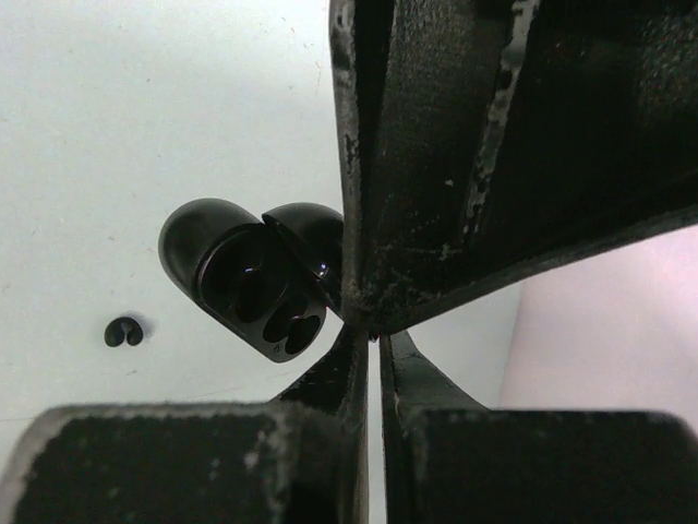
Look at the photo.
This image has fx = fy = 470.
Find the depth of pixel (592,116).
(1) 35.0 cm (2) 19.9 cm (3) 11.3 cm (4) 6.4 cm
4
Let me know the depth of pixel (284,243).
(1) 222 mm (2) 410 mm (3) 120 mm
3
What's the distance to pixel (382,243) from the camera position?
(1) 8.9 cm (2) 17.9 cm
1
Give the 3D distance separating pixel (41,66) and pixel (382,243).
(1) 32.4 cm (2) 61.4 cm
1
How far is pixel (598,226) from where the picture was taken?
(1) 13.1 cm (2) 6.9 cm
2
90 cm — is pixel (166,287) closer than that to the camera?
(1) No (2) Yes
2
